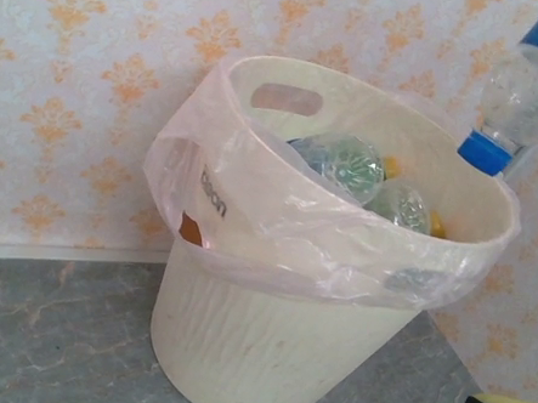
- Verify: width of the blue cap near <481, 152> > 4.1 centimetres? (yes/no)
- No
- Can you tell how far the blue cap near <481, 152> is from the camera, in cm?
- 29.6 centimetres
